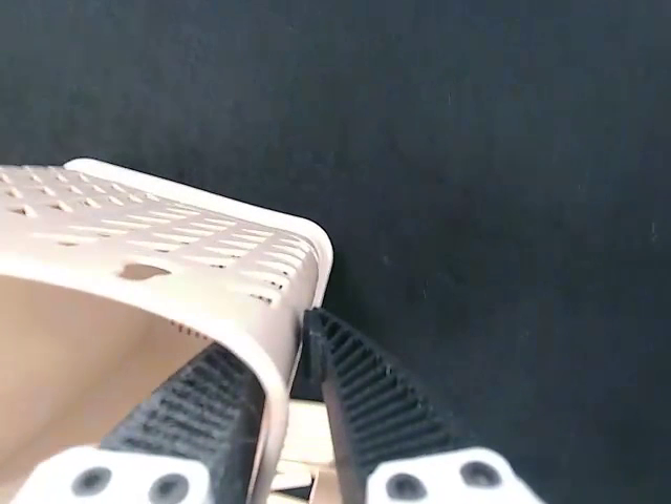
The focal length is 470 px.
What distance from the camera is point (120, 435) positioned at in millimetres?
83

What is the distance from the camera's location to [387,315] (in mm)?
252

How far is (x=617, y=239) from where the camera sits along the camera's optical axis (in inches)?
9.85

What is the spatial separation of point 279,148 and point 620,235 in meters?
0.185

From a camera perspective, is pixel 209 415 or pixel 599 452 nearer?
pixel 209 415

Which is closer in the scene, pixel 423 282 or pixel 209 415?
pixel 209 415

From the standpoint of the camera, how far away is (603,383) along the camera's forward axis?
0.819 ft

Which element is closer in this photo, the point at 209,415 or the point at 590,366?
the point at 209,415

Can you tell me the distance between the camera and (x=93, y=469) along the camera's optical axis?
75 mm

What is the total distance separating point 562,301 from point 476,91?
0.119 m

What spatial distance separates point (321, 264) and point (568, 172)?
138 mm

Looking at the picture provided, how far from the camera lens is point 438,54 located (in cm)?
25.4

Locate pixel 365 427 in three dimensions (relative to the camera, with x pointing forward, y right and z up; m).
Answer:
(0.090, 0.007, -0.035)

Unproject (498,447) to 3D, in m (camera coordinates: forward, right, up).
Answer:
(0.251, 0.088, -0.106)

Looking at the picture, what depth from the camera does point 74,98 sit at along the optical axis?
26.0 cm

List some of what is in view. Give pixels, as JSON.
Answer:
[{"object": "basket", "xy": [158, 247]}]

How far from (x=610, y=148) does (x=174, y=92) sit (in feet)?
0.766

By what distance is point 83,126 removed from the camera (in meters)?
0.259
